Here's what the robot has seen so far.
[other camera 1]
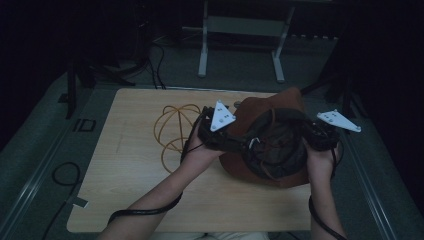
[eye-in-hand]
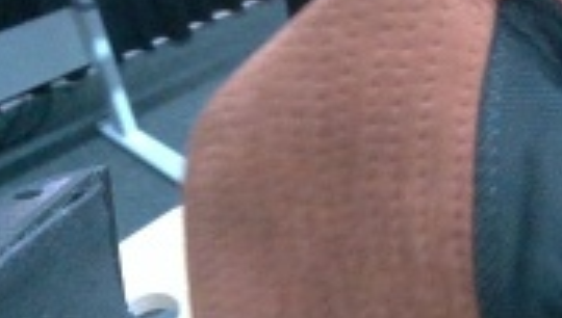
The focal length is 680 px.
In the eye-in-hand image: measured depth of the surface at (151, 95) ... 7.0 ft.
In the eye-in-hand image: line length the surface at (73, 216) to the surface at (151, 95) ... 6.8 ft.
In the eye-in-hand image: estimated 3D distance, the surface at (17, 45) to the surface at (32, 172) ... 1.1 ft.
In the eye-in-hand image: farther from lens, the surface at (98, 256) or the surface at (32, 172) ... The surface at (32, 172).
